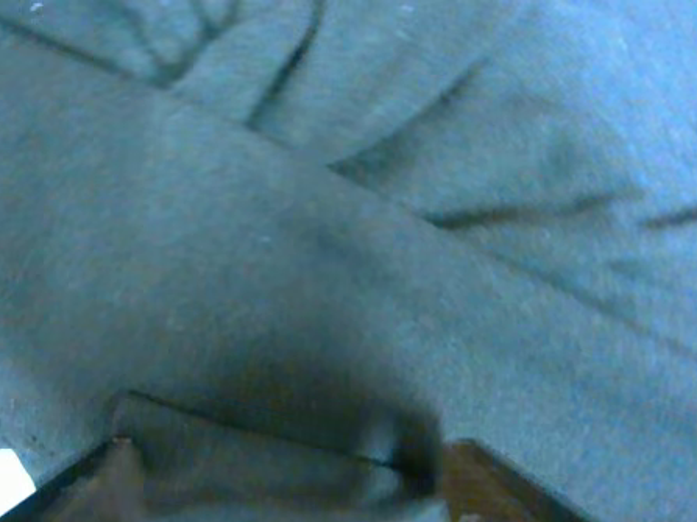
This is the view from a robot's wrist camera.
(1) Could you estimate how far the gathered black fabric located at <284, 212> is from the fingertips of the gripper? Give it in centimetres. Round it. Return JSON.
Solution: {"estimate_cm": 5}
